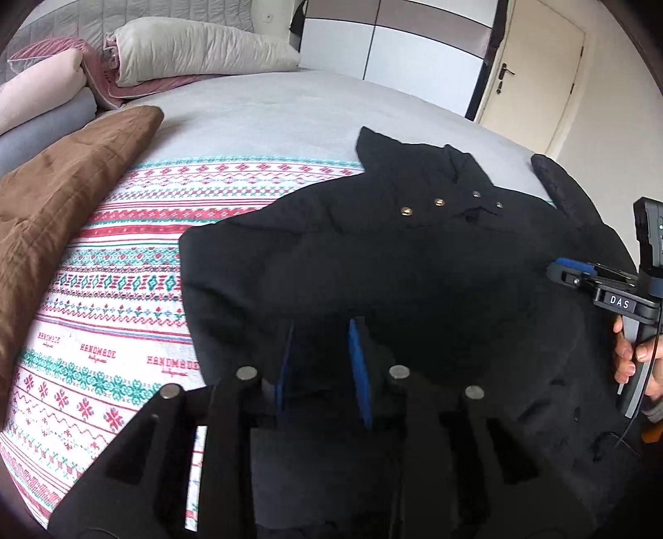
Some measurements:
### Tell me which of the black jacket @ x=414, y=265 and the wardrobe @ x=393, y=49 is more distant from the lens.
the wardrobe

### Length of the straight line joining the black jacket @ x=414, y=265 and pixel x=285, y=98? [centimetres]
61.2 cm

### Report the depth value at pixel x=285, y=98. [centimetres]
57.8 cm

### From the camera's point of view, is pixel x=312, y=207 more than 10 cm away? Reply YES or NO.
YES

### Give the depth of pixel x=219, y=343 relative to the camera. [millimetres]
130 mm

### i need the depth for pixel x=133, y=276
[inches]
6.6 in

